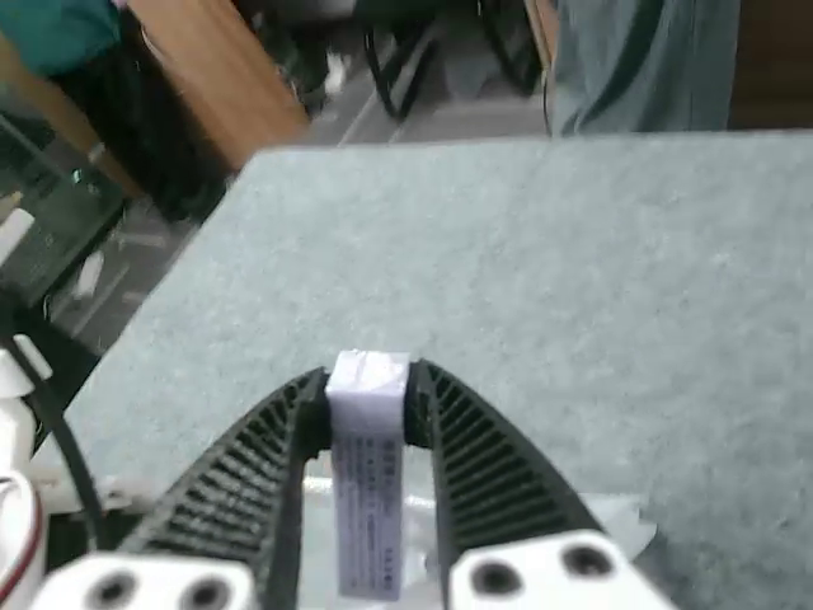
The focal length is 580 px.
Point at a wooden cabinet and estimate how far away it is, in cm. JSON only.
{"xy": [215, 76], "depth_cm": 173.5}
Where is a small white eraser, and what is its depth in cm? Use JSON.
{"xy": [367, 483], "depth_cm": 13.1}
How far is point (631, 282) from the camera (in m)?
0.38
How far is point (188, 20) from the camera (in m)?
1.61
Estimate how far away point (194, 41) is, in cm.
165.2
